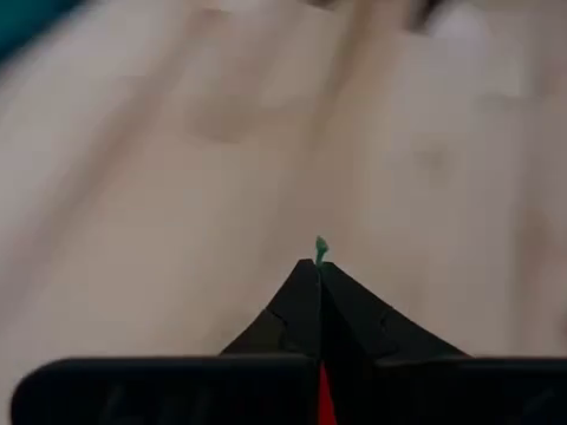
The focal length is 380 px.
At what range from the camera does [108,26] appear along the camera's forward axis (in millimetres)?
359

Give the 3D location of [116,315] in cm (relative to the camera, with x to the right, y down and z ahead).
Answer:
(-8.5, 5.3, 19.3)

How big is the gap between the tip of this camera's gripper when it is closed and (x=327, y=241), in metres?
0.107

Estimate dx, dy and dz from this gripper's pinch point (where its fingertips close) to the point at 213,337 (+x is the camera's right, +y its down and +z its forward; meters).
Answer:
(-0.044, 0.041, 0.077)

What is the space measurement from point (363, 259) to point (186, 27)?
0.278 meters

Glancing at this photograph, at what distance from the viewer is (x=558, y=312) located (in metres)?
0.190

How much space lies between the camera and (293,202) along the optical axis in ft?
0.754

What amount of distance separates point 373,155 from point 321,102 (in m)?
0.061

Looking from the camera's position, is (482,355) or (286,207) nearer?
(482,355)

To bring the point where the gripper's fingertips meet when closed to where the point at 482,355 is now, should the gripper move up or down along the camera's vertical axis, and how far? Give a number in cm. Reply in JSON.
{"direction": "down", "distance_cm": 4.8}

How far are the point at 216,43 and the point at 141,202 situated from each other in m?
0.177

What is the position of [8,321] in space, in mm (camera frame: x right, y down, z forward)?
(-141, 56, 193)

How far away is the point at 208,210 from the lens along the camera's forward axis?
0.228m

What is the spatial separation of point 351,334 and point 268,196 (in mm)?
168

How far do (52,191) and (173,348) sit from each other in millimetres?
134

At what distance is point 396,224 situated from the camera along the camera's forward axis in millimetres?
219

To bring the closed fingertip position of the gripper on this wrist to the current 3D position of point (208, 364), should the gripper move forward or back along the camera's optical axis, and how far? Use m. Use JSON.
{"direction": "back", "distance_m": 0.075}

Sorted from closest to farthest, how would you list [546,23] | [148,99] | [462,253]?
[462,253], [148,99], [546,23]

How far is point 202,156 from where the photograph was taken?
25.3 centimetres

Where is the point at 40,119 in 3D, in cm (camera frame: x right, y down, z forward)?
(-18.2, -7.0, 28.4)

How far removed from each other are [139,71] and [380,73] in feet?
0.640

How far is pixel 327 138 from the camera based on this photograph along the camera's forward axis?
0.258 metres

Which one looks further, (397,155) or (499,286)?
(397,155)

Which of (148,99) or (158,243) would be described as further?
(148,99)

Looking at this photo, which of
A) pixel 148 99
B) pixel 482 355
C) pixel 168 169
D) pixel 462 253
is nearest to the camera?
pixel 482 355

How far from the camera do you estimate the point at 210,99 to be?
0.939ft

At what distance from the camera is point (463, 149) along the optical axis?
250 mm
